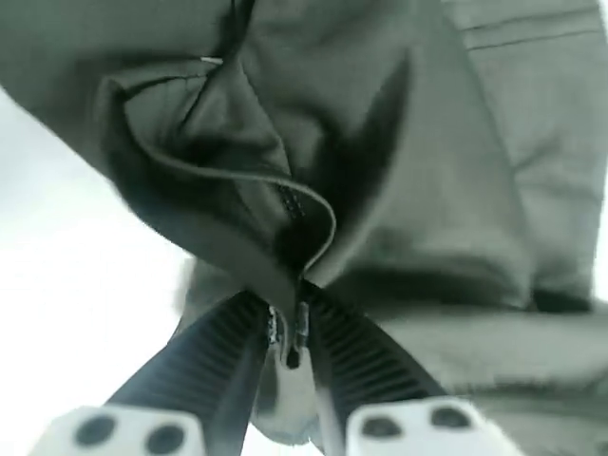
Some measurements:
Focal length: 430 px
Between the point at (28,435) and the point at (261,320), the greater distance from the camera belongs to the point at (28,435).
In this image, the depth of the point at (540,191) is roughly 15.9 cm.
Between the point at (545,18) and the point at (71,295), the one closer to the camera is the point at (545,18).
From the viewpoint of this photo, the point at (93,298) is 16.8 cm away.
